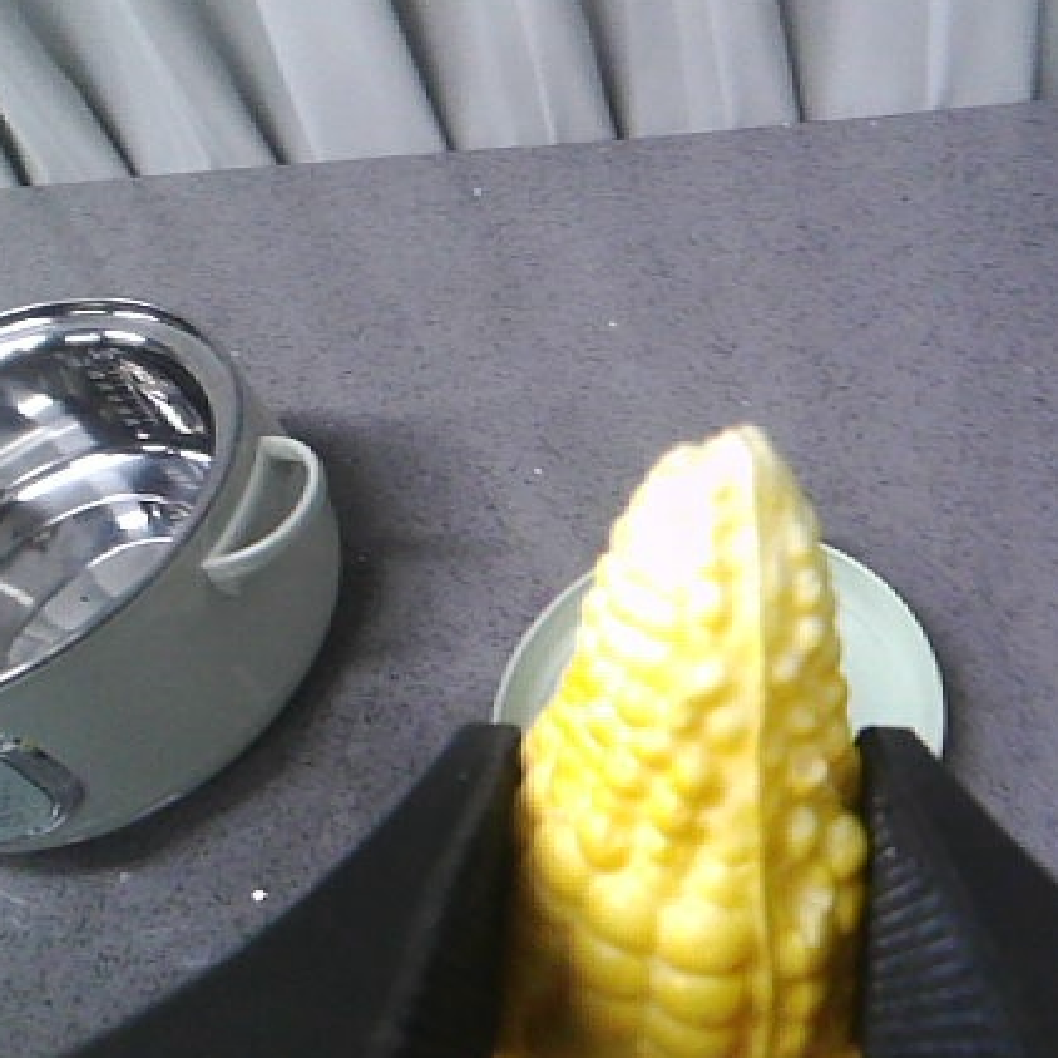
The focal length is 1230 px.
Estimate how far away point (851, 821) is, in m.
0.107
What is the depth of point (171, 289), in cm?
82.1
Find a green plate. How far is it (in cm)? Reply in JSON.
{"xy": [888, 665], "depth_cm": 53.3}
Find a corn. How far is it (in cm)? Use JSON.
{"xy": [688, 896], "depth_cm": 9.9}
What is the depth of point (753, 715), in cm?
9.9
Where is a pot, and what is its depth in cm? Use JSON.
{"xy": [116, 552], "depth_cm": 63.7}
